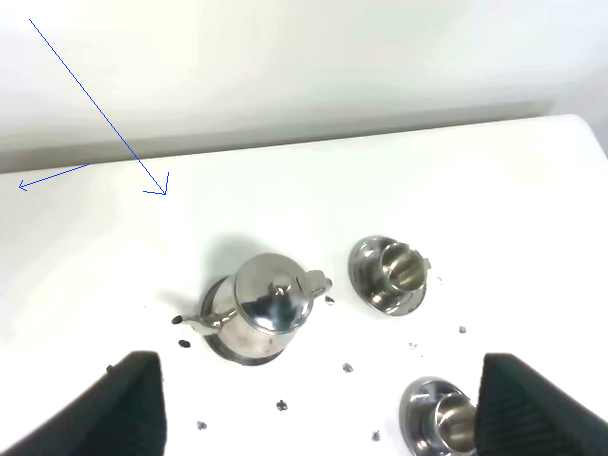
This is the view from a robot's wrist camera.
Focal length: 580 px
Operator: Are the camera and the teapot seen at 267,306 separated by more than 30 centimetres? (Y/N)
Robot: Y
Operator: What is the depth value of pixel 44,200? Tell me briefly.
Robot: The range from the camera to pixel 44,200 is 55.4 centimetres.
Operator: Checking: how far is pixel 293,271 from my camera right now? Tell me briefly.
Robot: Pixel 293,271 sits 49.6 centimetres from the camera.
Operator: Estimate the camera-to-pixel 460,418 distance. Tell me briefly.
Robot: The depth of pixel 460,418 is 58.0 centimetres.
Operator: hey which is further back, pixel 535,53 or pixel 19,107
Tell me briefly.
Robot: Of the two, pixel 535,53 and pixel 19,107, the farther is pixel 535,53.
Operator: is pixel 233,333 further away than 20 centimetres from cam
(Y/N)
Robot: Y
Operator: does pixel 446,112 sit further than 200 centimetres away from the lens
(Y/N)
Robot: N
